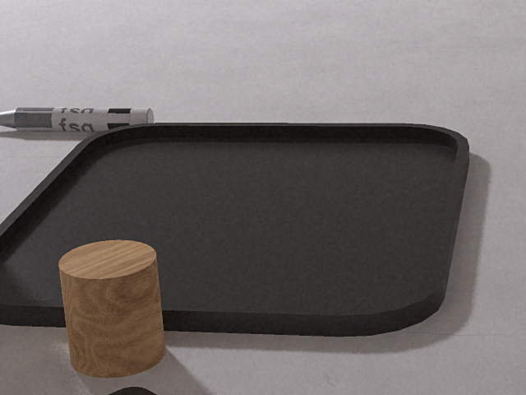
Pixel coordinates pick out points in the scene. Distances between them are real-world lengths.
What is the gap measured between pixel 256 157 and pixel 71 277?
320 mm

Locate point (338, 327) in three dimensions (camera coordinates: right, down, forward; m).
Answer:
(0.038, 0.066, 0.722)

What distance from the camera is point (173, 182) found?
948 mm

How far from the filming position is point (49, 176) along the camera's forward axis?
94.6 centimetres

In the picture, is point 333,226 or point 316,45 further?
point 316,45

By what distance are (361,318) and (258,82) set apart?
481 millimetres

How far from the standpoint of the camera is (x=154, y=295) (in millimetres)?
698

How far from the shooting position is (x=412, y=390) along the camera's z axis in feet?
2.188

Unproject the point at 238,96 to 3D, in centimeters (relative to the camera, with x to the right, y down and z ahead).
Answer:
(-2.0, -8.1, 113.7)

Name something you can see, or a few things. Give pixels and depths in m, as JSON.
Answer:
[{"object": "cylinder", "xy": [113, 308], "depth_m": 0.684}, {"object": "marker", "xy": [74, 118], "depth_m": 1.065}]

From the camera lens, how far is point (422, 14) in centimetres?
135.7

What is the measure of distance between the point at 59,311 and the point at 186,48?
577 millimetres

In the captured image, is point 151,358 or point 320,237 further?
point 320,237

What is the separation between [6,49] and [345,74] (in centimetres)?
34.6

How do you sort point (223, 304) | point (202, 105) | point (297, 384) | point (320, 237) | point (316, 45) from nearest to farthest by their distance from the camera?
point (297, 384) < point (223, 304) < point (320, 237) < point (202, 105) < point (316, 45)

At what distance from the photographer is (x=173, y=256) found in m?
0.829

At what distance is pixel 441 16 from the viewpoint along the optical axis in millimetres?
1346

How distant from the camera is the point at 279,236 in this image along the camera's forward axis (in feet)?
2.779
